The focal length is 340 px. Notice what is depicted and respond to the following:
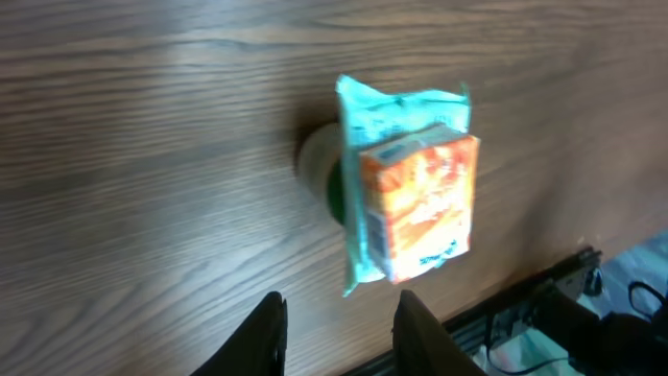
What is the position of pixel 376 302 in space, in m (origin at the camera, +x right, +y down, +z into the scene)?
(0.045, 0.125, 0.373)

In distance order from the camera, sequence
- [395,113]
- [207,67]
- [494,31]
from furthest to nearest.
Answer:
[494,31] > [207,67] > [395,113]

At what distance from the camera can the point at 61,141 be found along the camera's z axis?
7.91 inches

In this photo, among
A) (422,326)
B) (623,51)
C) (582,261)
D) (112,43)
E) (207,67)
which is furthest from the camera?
(582,261)

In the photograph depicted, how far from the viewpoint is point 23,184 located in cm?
20.0

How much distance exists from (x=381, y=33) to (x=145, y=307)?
0.922ft

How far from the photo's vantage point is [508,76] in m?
0.340

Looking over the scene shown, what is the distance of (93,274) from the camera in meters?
0.235

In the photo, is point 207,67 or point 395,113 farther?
point 207,67

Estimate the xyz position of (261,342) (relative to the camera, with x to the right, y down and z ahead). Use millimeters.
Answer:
(-14, 30, 66)

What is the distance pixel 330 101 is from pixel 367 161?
124mm

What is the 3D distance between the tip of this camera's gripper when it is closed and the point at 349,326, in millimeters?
296

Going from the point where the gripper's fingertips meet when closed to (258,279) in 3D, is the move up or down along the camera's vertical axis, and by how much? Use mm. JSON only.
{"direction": "down", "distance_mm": 45}

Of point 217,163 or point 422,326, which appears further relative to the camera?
point 217,163

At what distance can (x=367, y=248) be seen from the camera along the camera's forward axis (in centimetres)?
18.8

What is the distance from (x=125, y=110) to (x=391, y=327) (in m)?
0.212

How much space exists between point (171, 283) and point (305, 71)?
0.630 feet

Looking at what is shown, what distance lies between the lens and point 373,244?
0.595 ft

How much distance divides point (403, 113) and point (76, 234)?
0.729 feet

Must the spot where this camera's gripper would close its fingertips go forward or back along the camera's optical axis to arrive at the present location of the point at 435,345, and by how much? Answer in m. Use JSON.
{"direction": "back", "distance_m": 0.030}

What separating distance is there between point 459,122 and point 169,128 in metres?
0.182

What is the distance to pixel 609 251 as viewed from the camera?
0.586m

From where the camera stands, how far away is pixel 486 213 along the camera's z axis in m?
0.402

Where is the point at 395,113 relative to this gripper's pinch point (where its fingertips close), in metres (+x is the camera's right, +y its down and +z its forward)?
(0.031, -0.071, 0.073)

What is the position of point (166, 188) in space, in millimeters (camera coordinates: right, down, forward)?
(-118, 0, 236)

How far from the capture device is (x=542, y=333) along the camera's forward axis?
479 mm

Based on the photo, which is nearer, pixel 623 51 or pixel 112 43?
pixel 112 43
